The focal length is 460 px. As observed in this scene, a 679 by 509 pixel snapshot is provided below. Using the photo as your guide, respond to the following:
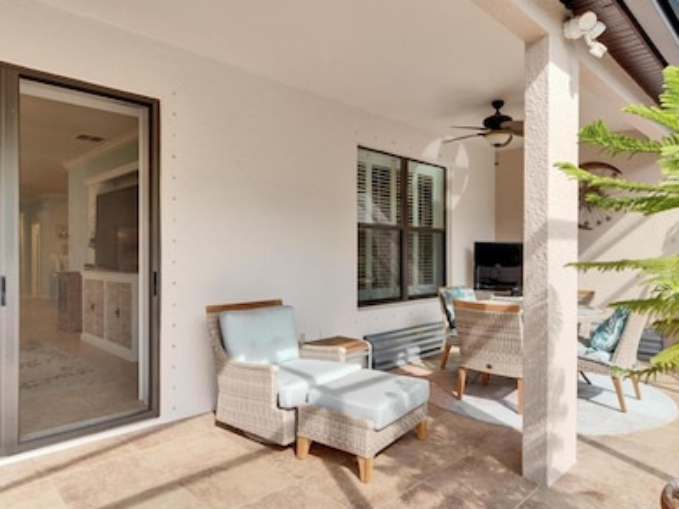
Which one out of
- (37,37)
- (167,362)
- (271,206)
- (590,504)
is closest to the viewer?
(590,504)

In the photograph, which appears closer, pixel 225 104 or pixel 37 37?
pixel 37 37

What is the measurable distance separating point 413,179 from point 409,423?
12.0ft

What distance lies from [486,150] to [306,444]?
214 inches

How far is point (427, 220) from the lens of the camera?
6.21m

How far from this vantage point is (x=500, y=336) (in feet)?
12.2

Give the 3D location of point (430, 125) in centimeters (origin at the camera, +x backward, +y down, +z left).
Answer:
(-574, -168, -119)

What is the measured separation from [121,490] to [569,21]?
3.61 m

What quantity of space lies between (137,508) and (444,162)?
5.22 meters

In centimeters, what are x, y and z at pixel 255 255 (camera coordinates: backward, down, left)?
(-416, -1, 74)

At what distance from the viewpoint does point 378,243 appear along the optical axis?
18.5 ft

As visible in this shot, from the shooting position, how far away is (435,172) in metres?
6.28

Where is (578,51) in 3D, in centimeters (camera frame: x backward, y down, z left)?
(-266, -125, -147)

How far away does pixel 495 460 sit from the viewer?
2867 mm

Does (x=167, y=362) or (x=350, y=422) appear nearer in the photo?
(x=350, y=422)

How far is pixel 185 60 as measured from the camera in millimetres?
3604

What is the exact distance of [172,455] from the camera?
9.97 ft

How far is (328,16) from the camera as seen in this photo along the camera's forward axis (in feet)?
9.83

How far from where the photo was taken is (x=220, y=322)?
3409 millimetres

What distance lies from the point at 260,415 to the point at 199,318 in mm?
1043

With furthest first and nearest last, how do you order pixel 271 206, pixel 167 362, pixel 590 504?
pixel 271 206, pixel 167 362, pixel 590 504

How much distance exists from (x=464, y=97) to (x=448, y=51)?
1166 mm

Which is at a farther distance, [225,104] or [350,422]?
[225,104]
